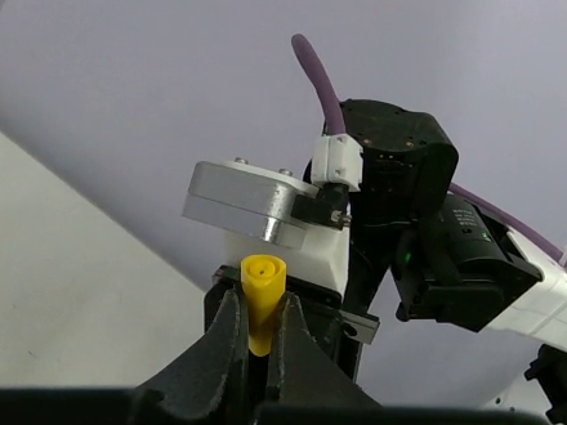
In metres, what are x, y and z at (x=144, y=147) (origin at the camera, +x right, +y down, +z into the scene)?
(-0.206, -0.096, 0.760)

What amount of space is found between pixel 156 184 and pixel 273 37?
0.283 meters

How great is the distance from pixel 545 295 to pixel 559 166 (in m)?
0.420

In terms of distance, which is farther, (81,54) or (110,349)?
(81,54)

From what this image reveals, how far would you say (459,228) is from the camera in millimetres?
310

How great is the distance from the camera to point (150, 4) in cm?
67.7

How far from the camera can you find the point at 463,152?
689 mm

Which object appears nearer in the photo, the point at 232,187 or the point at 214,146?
the point at 232,187

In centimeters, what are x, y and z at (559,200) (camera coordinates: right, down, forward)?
(38.5, -1.7, 69.5)

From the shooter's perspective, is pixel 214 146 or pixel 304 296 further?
pixel 214 146

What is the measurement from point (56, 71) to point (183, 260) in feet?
1.110

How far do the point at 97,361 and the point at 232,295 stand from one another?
1.647 feet

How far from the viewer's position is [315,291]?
221 mm

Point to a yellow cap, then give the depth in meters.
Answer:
[263,286], 0.131 meters

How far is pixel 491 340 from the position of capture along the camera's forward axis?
31.83 inches

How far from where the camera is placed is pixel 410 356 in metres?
0.844

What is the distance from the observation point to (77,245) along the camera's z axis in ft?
2.237

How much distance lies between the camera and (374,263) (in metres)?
0.298
